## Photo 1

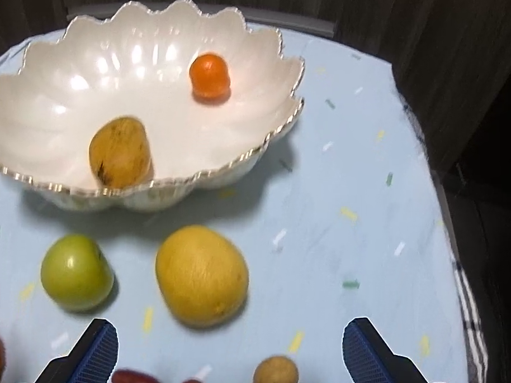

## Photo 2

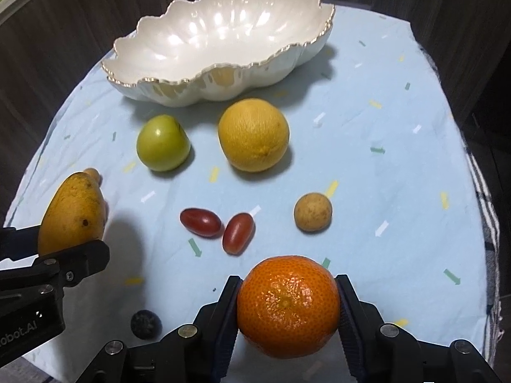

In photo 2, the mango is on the left.
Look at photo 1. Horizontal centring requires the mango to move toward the right.
